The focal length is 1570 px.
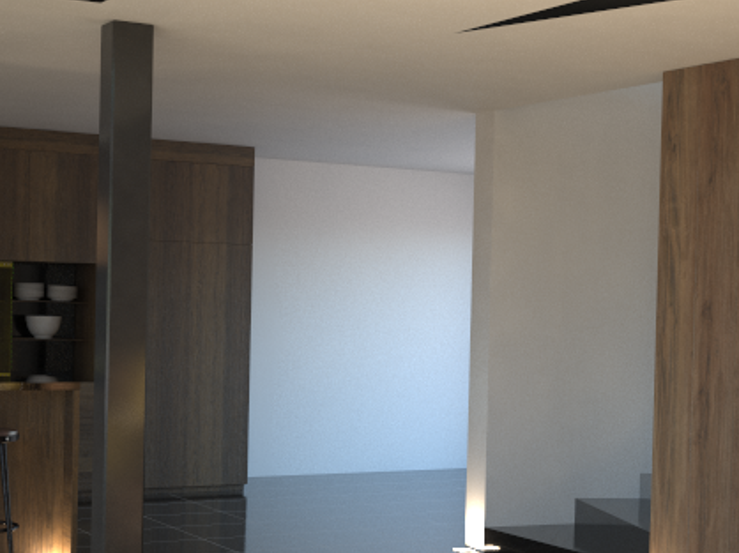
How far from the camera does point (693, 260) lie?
742cm

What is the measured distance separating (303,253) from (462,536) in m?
4.12

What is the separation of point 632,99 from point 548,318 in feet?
4.83

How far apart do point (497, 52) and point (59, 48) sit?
213 centimetres

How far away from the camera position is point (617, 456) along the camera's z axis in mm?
9717

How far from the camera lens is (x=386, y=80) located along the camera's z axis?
332 inches

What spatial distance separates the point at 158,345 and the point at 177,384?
34 cm

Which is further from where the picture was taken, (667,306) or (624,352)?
(624,352)

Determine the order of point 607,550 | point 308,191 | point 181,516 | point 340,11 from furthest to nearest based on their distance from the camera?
1. point 308,191
2. point 181,516
3. point 607,550
4. point 340,11

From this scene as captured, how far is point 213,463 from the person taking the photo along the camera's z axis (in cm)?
1232

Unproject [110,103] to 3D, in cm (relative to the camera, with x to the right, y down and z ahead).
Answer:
(-110, -74, 693)

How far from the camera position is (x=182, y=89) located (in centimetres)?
915

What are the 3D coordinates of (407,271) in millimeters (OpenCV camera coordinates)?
(346, -46, 14074)

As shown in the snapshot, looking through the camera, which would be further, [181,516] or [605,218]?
[181,516]

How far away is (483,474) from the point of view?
953 centimetres

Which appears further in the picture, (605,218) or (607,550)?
(605,218)

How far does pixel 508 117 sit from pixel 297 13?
3216 millimetres

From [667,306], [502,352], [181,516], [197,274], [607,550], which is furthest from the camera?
[197,274]

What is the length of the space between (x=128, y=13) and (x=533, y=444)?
4090mm

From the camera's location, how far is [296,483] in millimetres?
12984

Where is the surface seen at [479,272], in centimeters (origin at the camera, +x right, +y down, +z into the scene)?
(68, -2, 964)

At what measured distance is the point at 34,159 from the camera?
11721mm

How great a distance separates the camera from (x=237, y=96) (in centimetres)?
936
